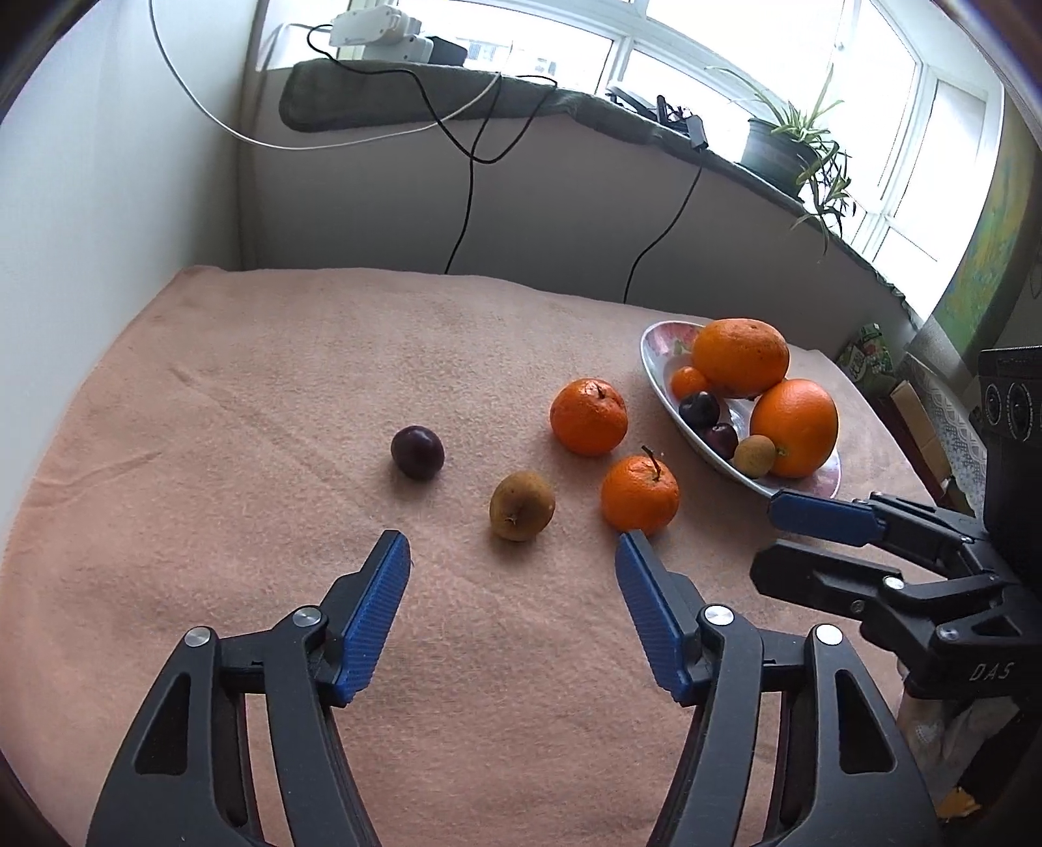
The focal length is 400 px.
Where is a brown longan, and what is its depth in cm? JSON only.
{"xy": [521, 505], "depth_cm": 15.7}
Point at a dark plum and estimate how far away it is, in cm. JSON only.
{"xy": [418, 451], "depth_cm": 16.9}
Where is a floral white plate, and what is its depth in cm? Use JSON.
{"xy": [658, 346], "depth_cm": 26.6}
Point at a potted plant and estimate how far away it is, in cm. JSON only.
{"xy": [788, 144], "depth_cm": 39.0}
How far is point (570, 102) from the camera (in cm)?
31.4
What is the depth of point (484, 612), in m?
0.139
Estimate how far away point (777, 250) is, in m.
0.498
